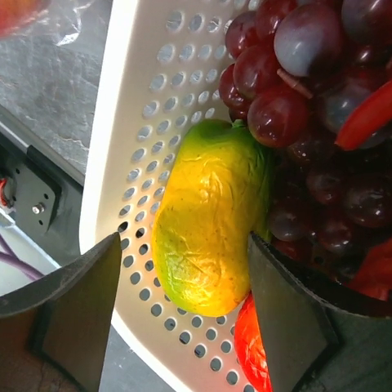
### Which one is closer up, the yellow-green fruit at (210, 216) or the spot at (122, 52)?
spot at (122, 52)

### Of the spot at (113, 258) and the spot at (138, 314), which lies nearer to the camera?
spot at (113, 258)

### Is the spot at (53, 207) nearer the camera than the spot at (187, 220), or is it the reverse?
spot at (187, 220)

